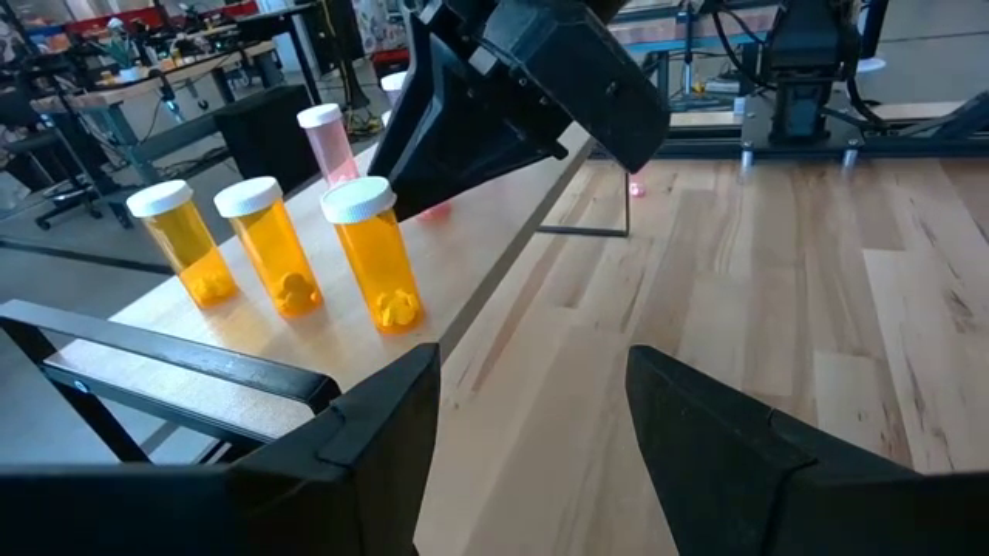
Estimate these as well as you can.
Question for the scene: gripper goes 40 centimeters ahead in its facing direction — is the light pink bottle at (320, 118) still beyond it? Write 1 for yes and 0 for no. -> 0
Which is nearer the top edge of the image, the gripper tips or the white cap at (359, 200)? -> The white cap at (359, 200) is closer to the top edge than the gripper tips.
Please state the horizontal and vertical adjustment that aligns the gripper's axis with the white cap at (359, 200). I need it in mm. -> To center the white cap at (359, 200) on the tool axis, the gripper moves 62 millimeters left and 21 millimeters up.
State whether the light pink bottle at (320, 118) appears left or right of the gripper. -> That's left.
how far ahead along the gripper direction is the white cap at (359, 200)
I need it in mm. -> Around 87 millimeters forward.
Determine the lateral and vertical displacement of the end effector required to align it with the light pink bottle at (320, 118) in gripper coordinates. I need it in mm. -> Move the gripper 122 millimeters left and 46 millimeters up.
